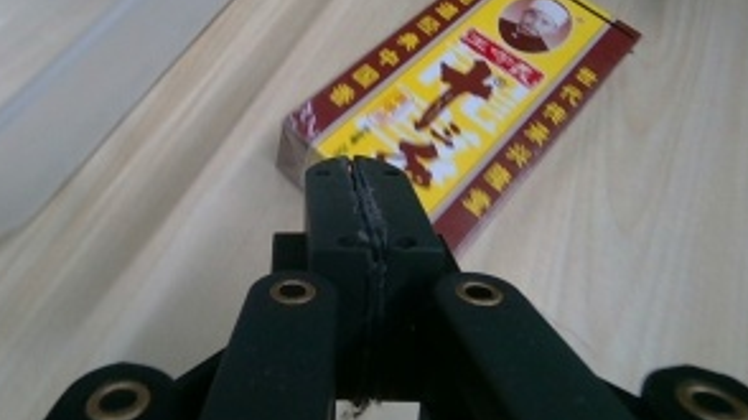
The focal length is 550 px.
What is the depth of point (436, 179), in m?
0.147
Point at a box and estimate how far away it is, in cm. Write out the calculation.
Location: (461, 98)
Edges: (388, 39), (532, 165)
Size in the image = sqrt((532 - 388)^2 + (165 - 39)^2) = 191 px
Real size ≈ 5.7 cm
Distance from the camera = focal length * real size / size in the image = 550 * 5.7 / 191 = 16.4 cm
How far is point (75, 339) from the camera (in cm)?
13.9
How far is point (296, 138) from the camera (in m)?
0.153
